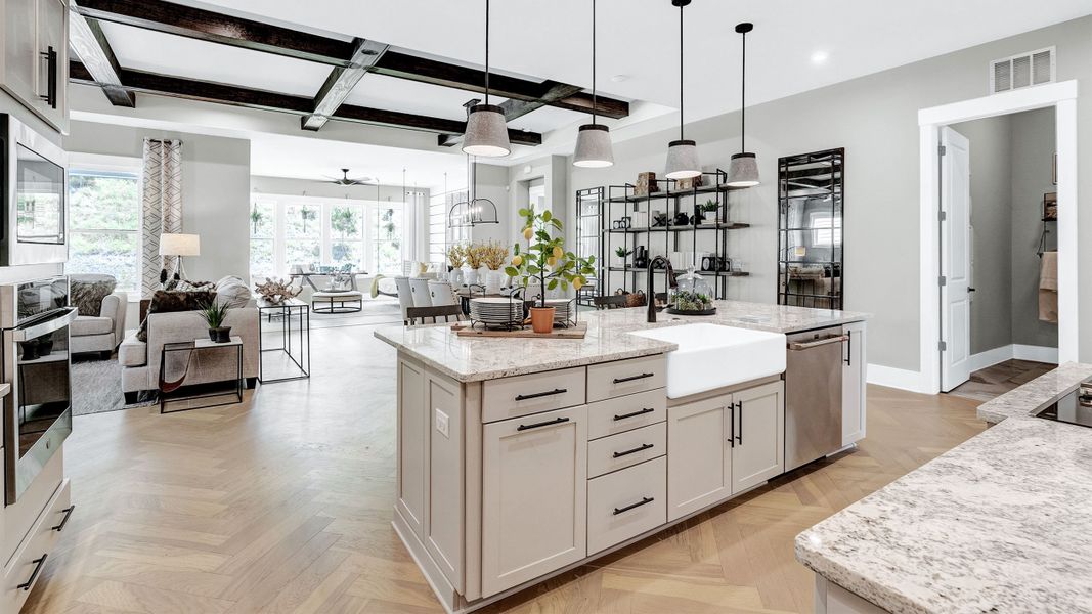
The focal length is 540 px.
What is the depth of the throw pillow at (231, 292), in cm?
478.5
